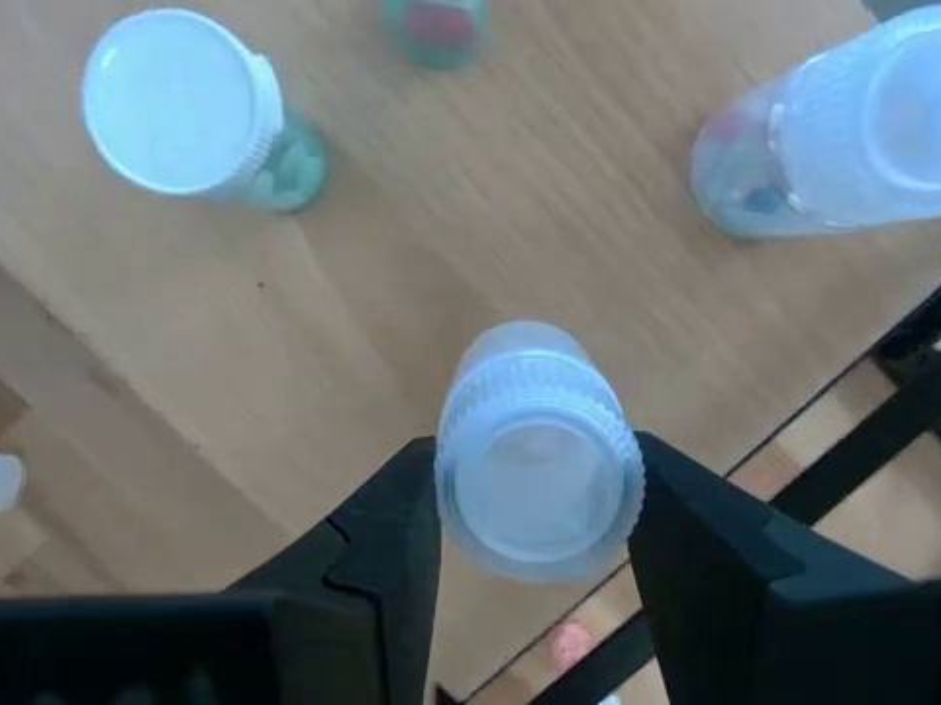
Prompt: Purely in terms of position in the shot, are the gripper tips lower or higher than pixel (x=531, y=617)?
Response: Higher

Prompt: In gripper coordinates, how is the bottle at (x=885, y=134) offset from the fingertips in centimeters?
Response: 5.4 centimeters right / 5.3 centimeters up / 0.9 centimeters forward

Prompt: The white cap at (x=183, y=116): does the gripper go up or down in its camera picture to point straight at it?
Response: Up

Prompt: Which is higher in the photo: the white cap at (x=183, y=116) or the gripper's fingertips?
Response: The white cap at (x=183, y=116)

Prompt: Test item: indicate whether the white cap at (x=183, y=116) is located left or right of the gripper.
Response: Left

